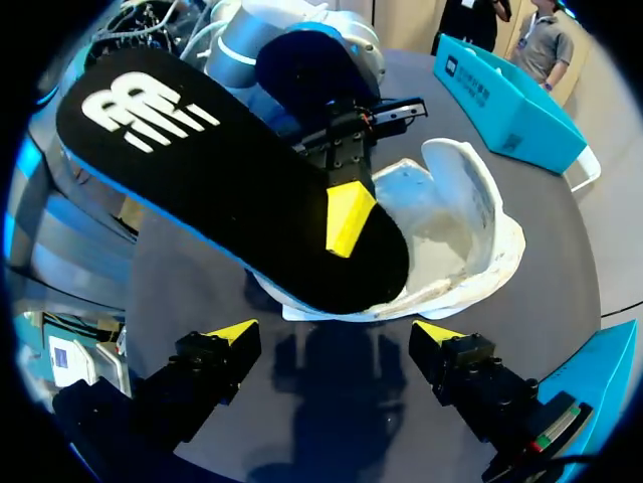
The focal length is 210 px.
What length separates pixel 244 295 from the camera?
0.709 feet

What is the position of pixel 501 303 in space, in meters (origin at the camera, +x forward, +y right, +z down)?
(0.200, 0.210, 0.071)

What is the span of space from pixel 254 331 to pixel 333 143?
0.417 feet

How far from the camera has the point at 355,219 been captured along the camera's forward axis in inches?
4.43

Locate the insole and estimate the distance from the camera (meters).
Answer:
(222, 181), 0.068 meters

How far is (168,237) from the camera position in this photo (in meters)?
0.245

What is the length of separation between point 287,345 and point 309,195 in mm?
162

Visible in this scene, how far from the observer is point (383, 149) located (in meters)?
0.284

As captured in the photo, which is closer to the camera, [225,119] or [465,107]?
[225,119]

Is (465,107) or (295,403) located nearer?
(295,403)

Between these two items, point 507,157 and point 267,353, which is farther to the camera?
point 507,157

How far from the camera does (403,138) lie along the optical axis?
295mm

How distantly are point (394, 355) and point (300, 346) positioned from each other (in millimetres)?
96

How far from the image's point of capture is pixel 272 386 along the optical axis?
0.180 m

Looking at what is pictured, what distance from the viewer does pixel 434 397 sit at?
169 mm

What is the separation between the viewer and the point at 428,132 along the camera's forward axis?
0.301 m

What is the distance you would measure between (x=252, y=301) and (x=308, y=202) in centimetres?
15.8

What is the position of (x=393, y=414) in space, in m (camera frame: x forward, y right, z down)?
(0.166, 0.060, 0.175)
